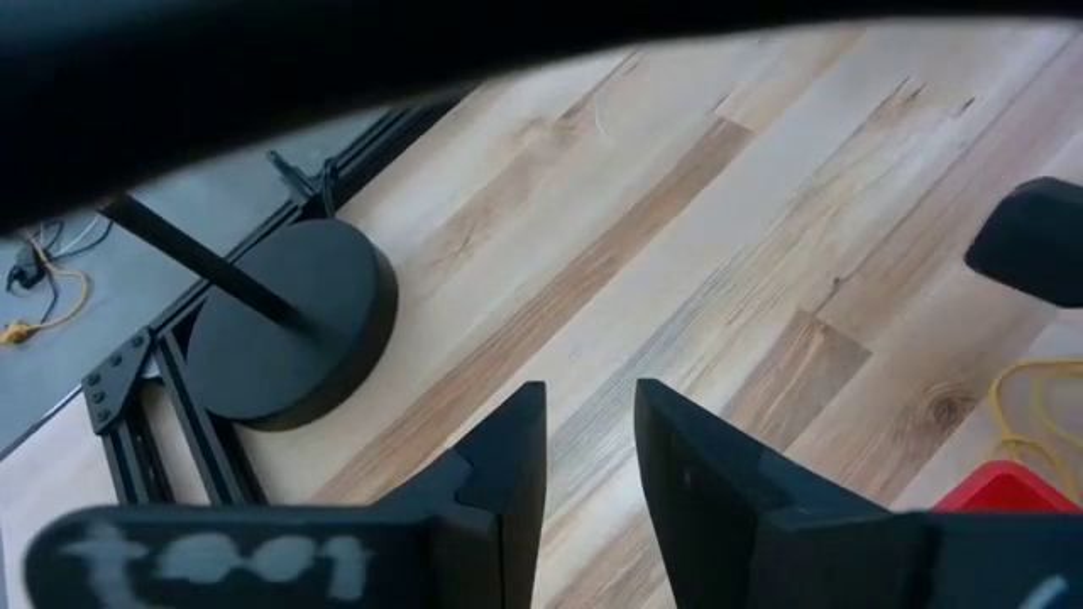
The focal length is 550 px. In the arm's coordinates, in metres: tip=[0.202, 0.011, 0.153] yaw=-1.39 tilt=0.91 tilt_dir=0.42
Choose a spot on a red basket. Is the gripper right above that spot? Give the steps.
Red basket: pixel (1002, 488)
Spot straight below the gripper: (678, 529)
Gap right in the picture ~ 0.109 m
Gap up in the picture ~ -0.001 m
Picture right, in the arm's axes = (cos(yaw), sin(yaw)) = (cos(-1.39), sin(-1.39)) = (0.180, -0.984)
Picture up, in the arm's axes = (-sin(yaw), cos(yaw)) = (0.984, 0.180)
Move = gap right * picture right + gap up * picture up = 0.109 * (0.180, -0.984) + (-0.001) * (0.984, 0.180) = (0.019, -0.107) m
New position = tip + move = (0.202, 0.011) + (0.019, -0.107) = (0.221, -0.096) m
Distance to move = sqrt(0.019**2 + (-0.107)**2) = 0.109 m
Lined up (within 0.02 m)? 0.109 >= 0.02, so no
